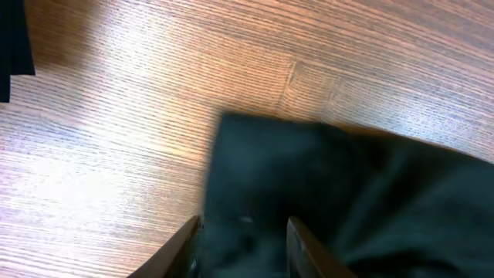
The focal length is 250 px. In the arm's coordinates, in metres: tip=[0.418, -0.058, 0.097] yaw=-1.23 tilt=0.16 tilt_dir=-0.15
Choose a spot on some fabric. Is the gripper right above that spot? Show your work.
Fabric: pixel (16, 56)
Where the gripper would land: (236, 139)
Gap right in the image ≈ -0.129 m
Gap up in the image ≈ 0.062 m
Image right, in the arm's axes = (cos(yaw), sin(yaw)) = (cos(-1.23), sin(-1.23)) = (0.334, -0.942)
Image up, in the arm's axes = (-sin(yaw), cos(yaw)) = (0.942, 0.334)
Move = gap right × image right + gap up × image up = -0.129 × (0.334, -0.942) + 0.062 × (0.942, 0.334) = (0.015, 0.142) m
Target = tip + move = (0.418, -0.058) + (0.015, 0.142) = (0.433, 0.084) m
Distance to move = √(0.015² + 0.142²) = 0.143 m
Lined up (within 0.02 m)? 0.143 ≥ 0.02, so no
